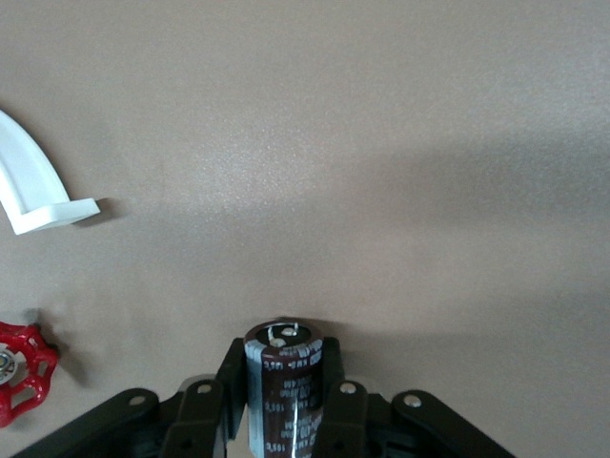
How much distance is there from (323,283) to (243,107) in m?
0.079

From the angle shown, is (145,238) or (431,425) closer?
(431,425)

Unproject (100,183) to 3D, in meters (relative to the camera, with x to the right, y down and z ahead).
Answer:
(-0.096, -0.023, 0.170)

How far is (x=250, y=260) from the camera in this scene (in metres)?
0.159

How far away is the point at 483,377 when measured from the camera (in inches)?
5.68

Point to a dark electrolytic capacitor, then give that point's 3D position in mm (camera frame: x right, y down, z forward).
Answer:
[282,383], at (-9, 53, 131)

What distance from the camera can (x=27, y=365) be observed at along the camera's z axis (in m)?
0.174

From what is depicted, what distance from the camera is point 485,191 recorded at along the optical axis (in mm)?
134

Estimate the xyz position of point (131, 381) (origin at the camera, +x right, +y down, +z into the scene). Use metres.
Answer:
(-0.088, 0.074, 0.183)

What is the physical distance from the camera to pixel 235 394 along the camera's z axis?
13.1cm

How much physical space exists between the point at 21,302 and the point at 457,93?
0.229 meters

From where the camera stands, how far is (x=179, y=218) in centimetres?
16.4

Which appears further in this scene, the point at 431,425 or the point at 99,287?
the point at 99,287

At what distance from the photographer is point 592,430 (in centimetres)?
13.8

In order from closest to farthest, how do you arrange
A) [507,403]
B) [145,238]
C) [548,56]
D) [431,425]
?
[431,425]
[548,56]
[507,403]
[145,238]

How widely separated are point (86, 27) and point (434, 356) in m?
0.203

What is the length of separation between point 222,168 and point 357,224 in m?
0.061

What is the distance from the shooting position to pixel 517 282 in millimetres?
136
